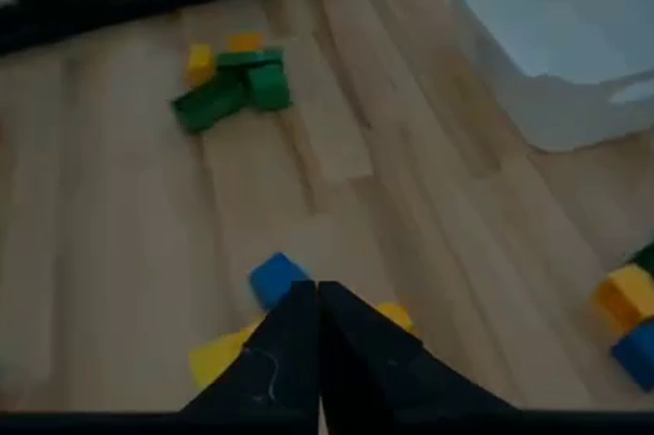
Relative to the small yellow block at <630, 299>, is steering to the right a move toward or away from it?
Answer:
Toward
In a top-bottom mirrored copy of this photo, which side shows the small yellow block at <630, 299>, left or right?
Answer:
Right
